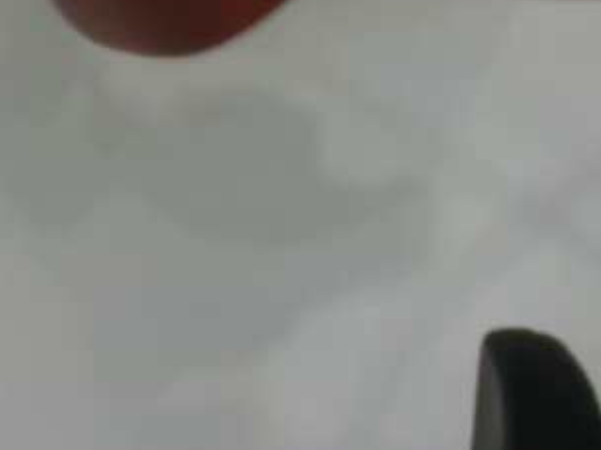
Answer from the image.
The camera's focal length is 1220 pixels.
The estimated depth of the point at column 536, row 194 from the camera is 0.274 metres.
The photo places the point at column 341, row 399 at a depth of 0.275 metres.
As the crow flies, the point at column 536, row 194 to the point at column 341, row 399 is 0.063 metres.
